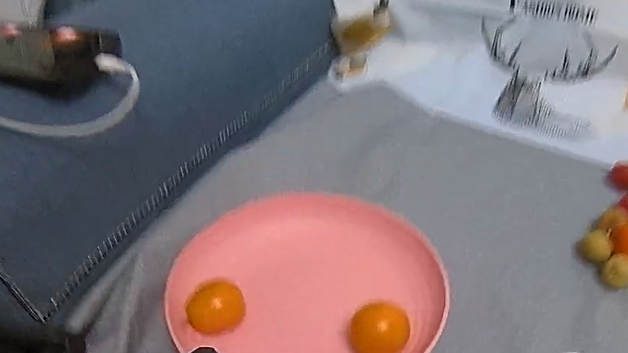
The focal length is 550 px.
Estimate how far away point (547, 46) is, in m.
0.660
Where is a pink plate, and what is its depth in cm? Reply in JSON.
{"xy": [306, 257], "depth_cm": 42.5}
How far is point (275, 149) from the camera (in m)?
0.509
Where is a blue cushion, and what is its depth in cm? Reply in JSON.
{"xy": [7, 221], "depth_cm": 28.8}
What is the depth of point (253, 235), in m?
0.432
